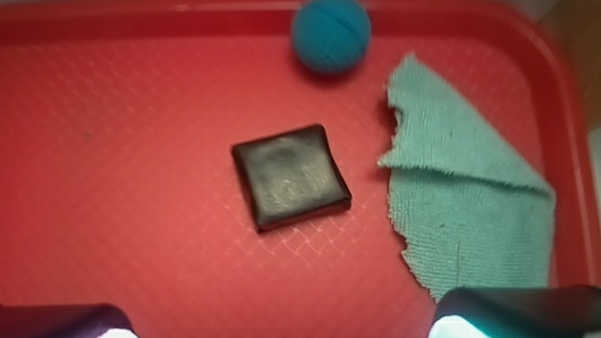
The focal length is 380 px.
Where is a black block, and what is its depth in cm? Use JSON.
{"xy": [289, 176], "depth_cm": 18.3}
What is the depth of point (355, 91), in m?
0.212
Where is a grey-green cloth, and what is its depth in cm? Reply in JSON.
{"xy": [465, 193], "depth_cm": 19.2}
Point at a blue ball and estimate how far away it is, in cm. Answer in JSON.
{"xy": [331, 32], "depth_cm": 19.1}
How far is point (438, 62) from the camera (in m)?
0.212
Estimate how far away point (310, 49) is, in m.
0.196
